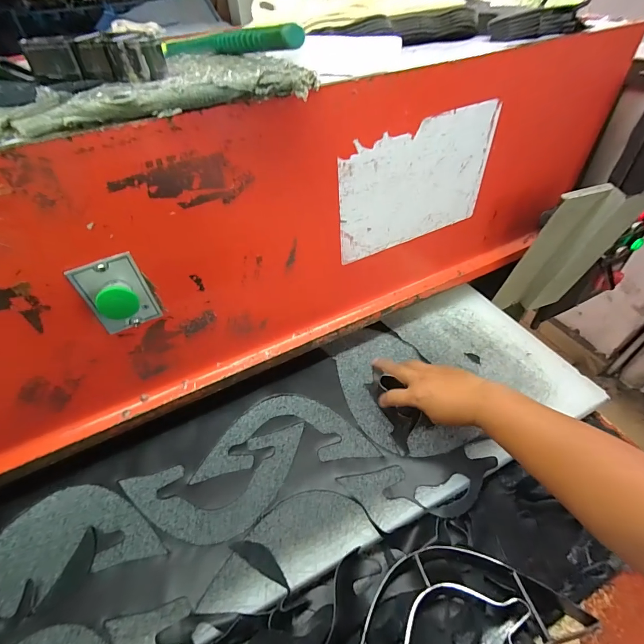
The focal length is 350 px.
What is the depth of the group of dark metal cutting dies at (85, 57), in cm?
33.8
